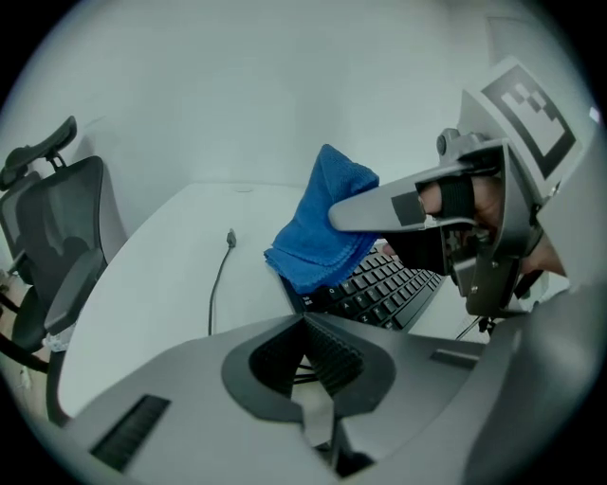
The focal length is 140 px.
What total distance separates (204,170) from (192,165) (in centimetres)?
4.9

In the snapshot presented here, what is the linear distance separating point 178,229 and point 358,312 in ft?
0.975

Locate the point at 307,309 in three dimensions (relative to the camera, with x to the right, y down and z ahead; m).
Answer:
(0.004, 0.067, 0.136)

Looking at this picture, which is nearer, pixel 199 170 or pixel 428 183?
pixel 428 183

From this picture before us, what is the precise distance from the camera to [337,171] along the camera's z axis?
0.097 meters

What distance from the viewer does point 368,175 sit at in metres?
0.085

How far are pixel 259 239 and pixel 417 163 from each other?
0.934m

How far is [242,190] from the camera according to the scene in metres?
0.410

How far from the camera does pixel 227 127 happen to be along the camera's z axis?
1.167 ft

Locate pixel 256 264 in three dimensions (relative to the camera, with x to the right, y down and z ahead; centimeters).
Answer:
(-6.1, 2.9, 17.9)

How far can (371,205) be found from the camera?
0.280 feet

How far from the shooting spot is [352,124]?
1.484 ft

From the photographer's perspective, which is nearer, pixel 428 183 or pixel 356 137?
pixel 428 183

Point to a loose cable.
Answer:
(231,240)

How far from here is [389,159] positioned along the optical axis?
0.573 meters

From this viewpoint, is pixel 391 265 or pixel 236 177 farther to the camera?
pixel 236 177

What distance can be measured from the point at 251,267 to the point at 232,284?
0.033 m

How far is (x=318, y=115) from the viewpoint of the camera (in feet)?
1.341
